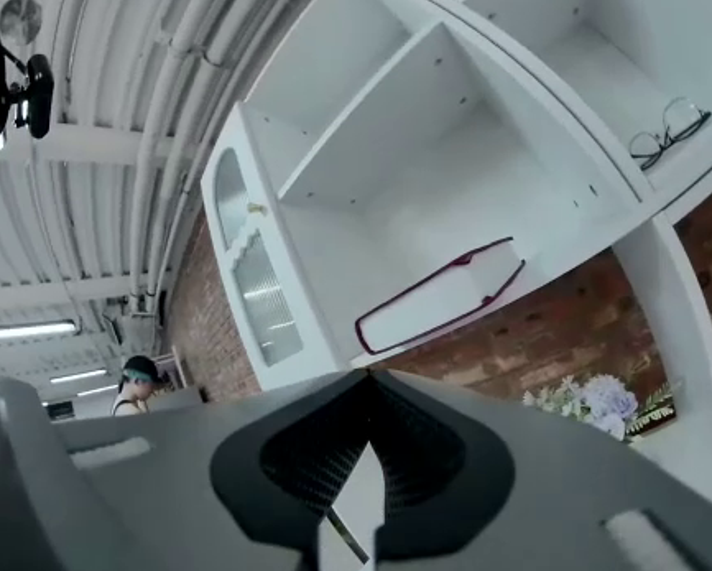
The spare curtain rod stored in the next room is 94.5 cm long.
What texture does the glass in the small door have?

Ribbed, with vertical lines

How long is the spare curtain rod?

94.5 cm

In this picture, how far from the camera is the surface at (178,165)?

1143 mm

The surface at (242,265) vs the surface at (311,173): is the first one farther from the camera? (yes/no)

yes

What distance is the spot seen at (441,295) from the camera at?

210 mm

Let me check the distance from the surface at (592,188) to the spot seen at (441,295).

213 mm

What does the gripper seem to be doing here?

Picking up or placing eyeglasses

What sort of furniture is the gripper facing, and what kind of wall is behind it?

It is facing a white shelved cabinet in front of a brick wall.

